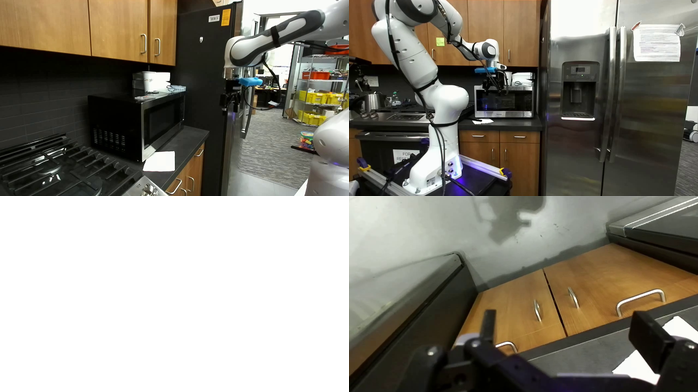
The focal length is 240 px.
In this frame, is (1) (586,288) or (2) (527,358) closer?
(2) (527,358)

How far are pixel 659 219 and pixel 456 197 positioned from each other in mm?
876

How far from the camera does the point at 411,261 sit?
49.60 inches

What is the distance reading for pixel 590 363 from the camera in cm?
48.3

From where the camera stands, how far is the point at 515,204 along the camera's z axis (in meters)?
1.181

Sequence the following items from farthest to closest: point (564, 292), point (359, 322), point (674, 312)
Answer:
point (564, 292) → point (359, 322) → point (674, 312)

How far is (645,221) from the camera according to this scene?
3.053ft

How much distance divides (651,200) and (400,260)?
4.183 ft

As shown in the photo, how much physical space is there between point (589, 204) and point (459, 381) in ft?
4.003

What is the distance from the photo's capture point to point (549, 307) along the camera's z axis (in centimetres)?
77.4

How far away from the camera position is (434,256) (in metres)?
1.258

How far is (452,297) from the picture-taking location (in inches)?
38.57

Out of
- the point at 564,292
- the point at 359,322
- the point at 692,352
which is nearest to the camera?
the point at 692,352

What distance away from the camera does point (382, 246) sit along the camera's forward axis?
1.227 metres

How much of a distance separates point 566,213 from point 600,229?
18.9 cm

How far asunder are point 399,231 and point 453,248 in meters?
0.271

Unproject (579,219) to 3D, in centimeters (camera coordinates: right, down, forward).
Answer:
(27.5, -37.0, 121.0)

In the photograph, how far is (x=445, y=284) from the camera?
3.098ft

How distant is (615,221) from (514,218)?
0.498 meters

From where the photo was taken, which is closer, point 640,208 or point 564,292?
point 564,292

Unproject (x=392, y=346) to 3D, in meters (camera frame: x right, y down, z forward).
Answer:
(-0.297, 0.120, 0.547)

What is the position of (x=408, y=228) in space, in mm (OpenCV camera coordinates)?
(-570, -324, 1205)

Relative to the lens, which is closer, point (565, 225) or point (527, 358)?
point (527, 358)
